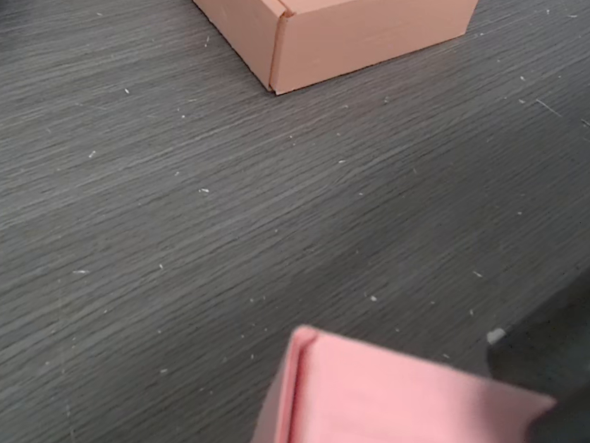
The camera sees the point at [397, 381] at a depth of 7.0 centimetres.
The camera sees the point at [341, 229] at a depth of 20.9 centimetres.
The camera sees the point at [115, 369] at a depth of 15.7 centimetres.
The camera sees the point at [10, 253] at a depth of 17.2 centimetres.
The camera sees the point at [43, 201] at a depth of 18.8 centimetres.
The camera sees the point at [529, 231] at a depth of 23.1 centimetres.
